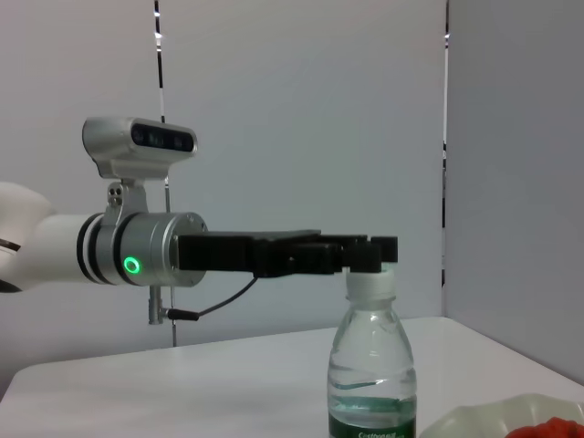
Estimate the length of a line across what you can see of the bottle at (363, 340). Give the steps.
True size: about 4.9 cm
Edges: (334, 340), (408, 340)
Size in the image = 408 - 334 = 74 px
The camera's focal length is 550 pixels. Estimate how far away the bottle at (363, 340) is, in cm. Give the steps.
Distance from the camera = focal length * true size / size in the image = 550 * 4.9 / 74 = 36.4 cm
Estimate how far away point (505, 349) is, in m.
0.701
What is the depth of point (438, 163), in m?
0.811
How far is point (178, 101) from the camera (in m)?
0.714
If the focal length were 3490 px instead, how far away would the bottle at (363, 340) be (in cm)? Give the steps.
Distance from the camera = focal length * true size / size in the image = 3490 * 4.9 / 74 = 231.1 cm
